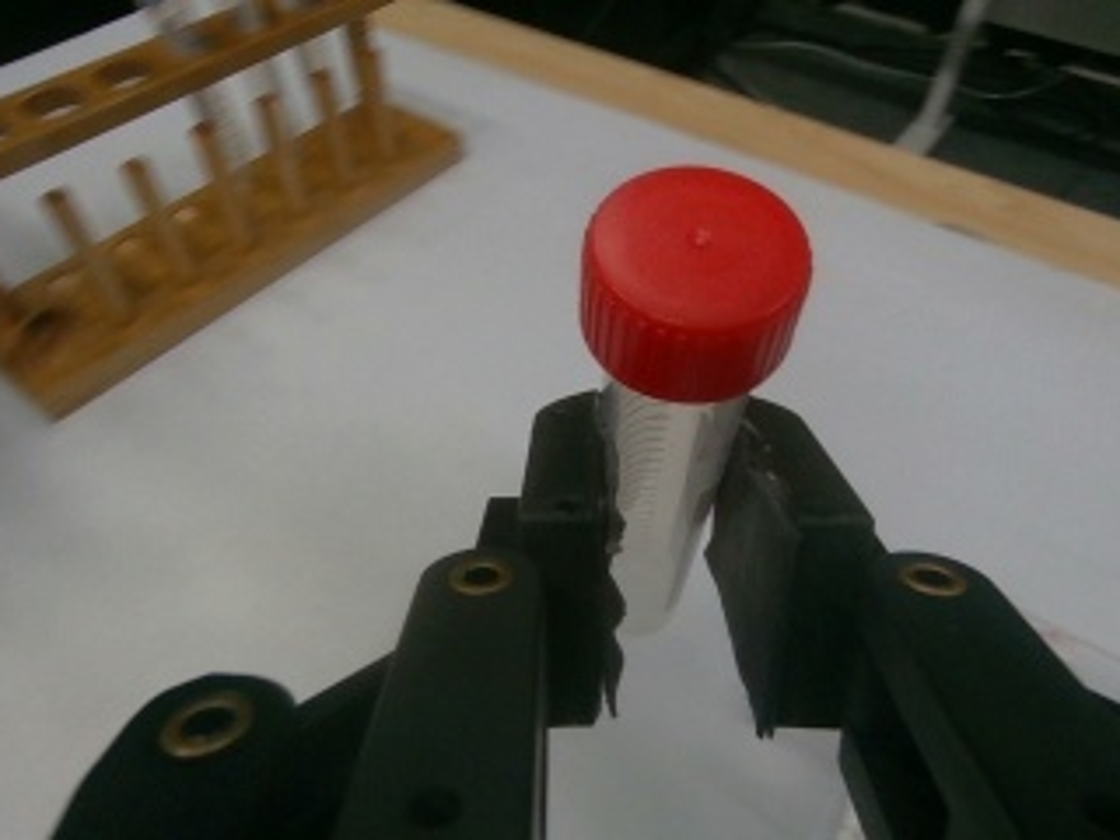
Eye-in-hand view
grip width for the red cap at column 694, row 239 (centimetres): 1.9
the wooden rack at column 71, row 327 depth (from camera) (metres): 0.306
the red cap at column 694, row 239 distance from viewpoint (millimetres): 65
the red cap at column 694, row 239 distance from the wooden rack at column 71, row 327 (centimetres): 32.6
